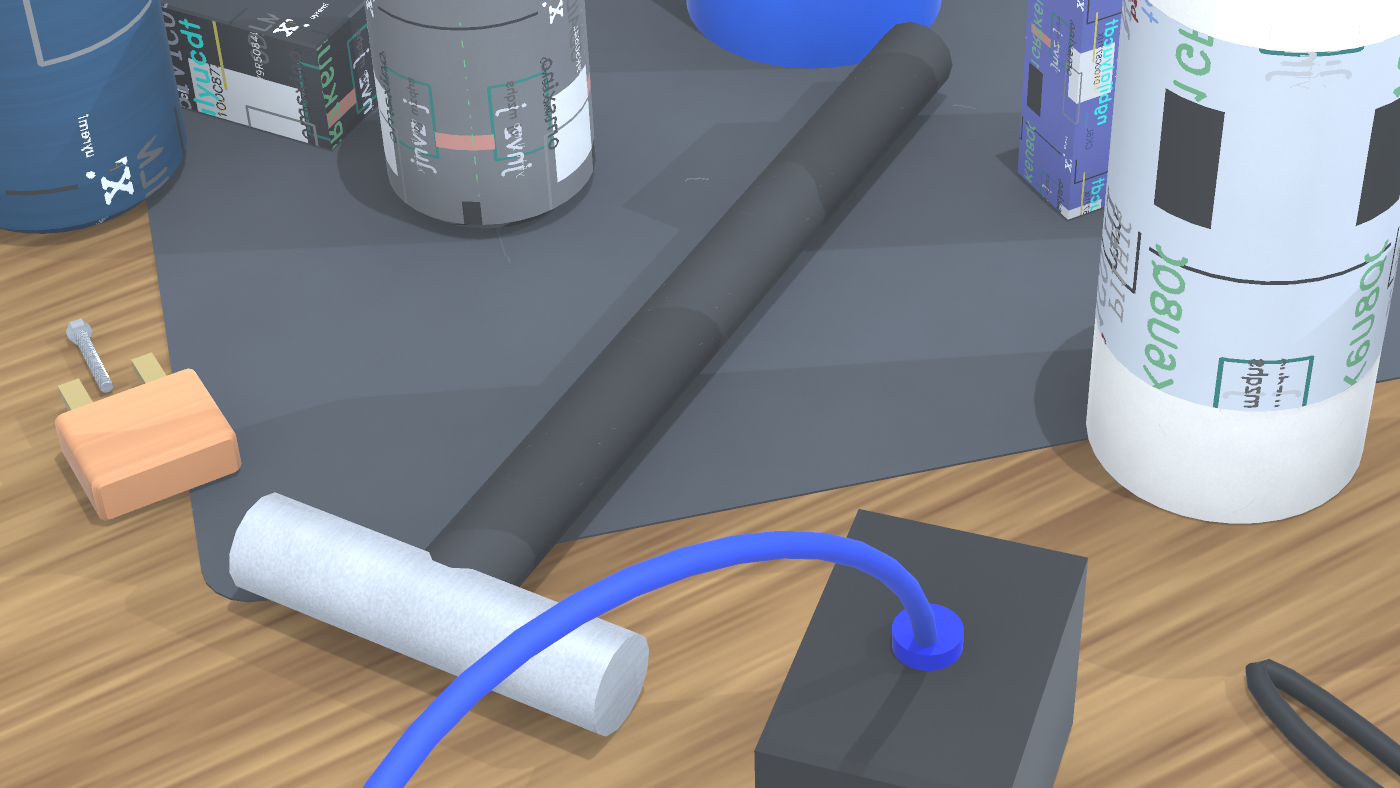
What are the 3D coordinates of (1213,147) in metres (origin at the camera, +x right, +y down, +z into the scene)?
(0.123, -0.059, 0.622)

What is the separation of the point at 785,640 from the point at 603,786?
2.59 inches

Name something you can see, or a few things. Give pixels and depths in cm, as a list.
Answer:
- hammer (588, 432): 69.6 cm

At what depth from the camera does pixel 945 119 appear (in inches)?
33.11

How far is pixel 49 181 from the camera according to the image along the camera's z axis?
790 millimetres

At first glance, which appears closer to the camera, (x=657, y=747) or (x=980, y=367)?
(x=657, y=747)

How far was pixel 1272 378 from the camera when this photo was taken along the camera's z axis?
663 millimetres

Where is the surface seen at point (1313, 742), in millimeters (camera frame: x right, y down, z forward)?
(149, 84, 631)

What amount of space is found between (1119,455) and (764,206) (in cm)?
13.4

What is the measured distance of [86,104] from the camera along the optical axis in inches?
30.67

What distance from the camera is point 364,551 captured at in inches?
26.02

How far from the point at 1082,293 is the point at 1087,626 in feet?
0.446

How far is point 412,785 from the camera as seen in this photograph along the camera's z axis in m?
0.638

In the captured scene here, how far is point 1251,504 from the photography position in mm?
692

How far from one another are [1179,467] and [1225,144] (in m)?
0.105

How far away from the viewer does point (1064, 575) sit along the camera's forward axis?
599 millimetres

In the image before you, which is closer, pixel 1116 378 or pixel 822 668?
pixel 822 668

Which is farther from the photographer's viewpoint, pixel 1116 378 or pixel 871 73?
pixel 871 73
